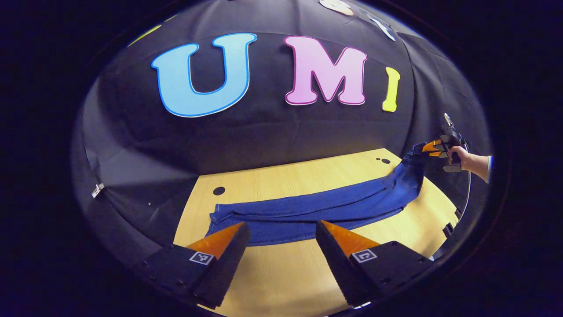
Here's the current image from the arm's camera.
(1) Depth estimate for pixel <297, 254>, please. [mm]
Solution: 260mm
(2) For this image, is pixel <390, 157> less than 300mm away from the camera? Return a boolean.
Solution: false
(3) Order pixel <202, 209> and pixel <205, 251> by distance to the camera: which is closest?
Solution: pixel <205, 251>
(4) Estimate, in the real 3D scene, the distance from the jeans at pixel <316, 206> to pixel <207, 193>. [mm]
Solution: 411mm
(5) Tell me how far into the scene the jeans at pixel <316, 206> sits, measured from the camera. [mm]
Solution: 393mm
